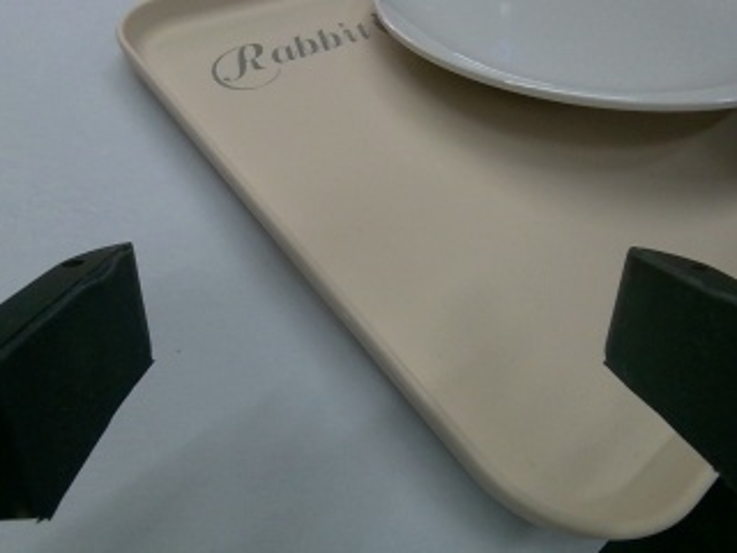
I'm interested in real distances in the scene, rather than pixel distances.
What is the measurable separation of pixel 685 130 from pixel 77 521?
0.920 ft

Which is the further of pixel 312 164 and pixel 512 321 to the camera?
pixel 312 164

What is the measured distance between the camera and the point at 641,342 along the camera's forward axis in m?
0.092

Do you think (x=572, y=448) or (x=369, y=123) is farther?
(x=369, y=123)

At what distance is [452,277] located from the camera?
0.171m

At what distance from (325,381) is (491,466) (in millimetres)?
50

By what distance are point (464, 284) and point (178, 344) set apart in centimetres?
9.3

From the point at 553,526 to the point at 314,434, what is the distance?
6.4 cm

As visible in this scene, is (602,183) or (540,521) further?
(602,183)

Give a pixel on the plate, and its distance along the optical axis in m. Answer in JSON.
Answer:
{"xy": [602, 54], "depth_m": 0.263}

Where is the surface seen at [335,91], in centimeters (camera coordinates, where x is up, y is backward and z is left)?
(8.2, -22.1, 1.5)

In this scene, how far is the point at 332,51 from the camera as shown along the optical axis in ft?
0.779

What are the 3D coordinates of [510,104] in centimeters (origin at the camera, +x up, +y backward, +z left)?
(7.9, -23.4, -6.5)

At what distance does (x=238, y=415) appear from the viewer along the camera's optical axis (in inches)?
5.37

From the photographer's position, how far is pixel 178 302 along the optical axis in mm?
154

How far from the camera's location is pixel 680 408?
0.277ft

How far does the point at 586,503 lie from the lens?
13.4 centimetres

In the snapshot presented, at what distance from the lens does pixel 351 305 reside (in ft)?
0.491
